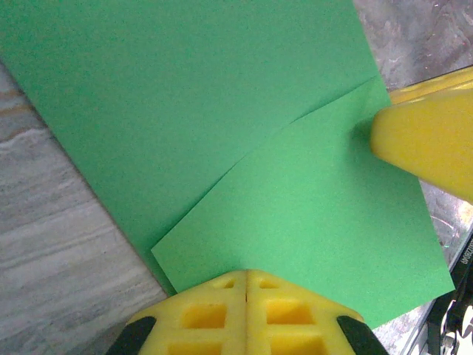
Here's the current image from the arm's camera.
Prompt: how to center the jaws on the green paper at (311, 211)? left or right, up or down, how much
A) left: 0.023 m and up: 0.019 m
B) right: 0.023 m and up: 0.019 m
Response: B

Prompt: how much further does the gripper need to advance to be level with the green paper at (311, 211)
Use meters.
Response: 0.016 m

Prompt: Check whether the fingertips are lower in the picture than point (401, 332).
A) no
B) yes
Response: A

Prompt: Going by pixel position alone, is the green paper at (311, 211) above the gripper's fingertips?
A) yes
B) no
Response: A

